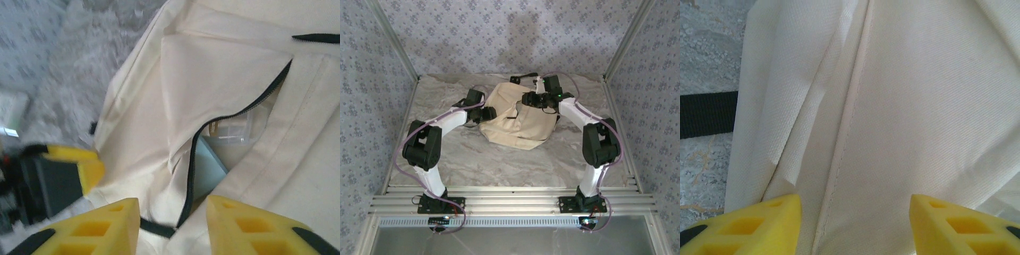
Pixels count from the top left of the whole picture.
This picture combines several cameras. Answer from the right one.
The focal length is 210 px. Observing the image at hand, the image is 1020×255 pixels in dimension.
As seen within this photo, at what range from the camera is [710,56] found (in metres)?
0.125

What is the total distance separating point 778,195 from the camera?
3.43 inches

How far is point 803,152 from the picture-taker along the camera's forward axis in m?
0.091

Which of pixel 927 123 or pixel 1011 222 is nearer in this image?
pixel 1011 222

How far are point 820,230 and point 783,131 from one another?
0.051m

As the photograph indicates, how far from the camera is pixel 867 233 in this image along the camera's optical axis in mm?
104

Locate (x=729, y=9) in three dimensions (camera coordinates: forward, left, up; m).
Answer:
(0.129, 0.077, 0.074)

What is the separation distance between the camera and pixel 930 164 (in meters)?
0.111

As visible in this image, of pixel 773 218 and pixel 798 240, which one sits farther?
pixel 798 240

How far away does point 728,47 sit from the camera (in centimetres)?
12.8

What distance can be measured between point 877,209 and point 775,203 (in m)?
0.050

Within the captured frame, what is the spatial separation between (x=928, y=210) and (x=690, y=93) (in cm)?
14.0

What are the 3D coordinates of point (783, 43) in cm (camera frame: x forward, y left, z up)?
(8.9, 3.0, 3.6)

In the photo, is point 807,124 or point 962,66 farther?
point 962,66

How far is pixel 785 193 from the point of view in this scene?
0.088m

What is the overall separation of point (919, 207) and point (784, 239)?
52 millimetres

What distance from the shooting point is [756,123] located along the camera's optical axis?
0.315 feet

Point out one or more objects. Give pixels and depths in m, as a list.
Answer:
- black strap [707,114]: 0.124 m
